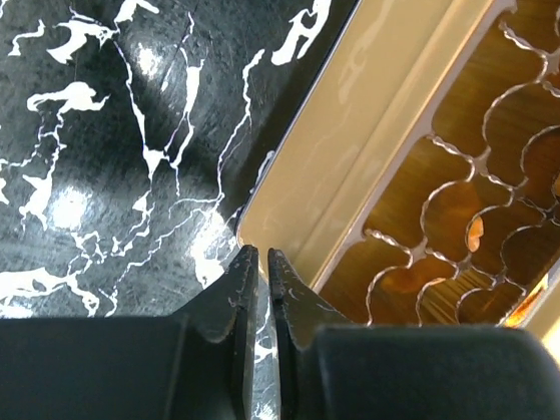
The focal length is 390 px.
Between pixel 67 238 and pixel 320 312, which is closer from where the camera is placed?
pixel 320 312

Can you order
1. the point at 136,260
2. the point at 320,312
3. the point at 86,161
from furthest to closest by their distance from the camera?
the point at 136,260 > the point at 86,161 > the point at 320,312

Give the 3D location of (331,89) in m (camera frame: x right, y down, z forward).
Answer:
(0.020, -0.047, 0.153)

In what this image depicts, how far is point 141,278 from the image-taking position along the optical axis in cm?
17.5

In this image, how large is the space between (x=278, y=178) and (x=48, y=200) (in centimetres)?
8.8

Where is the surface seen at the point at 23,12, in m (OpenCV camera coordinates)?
(-0.074, -0.057, 0.109)

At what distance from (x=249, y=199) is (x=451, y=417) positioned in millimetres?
154

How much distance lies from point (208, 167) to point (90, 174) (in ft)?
0.150

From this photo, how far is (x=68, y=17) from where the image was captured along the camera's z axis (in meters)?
0.114

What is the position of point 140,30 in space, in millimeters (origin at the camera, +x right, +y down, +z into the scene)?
(-46, -59, 125)

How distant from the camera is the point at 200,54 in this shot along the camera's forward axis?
138mm

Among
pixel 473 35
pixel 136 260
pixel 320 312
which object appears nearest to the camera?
pixel 320 312

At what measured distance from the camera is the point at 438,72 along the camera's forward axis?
0.395ft

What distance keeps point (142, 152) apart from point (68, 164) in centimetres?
2.6

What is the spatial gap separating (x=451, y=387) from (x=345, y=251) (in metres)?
0.109

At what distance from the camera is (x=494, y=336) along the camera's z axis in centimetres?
3.4

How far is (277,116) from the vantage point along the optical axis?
16.6 cm

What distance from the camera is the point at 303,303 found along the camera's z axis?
0.094 meters

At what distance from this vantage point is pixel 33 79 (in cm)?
11.8

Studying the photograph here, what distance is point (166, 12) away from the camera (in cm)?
12.6

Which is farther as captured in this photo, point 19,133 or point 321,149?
point 321,149

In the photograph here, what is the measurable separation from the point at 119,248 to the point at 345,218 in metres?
0.094

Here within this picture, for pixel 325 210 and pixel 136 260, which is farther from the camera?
pixel 136 260
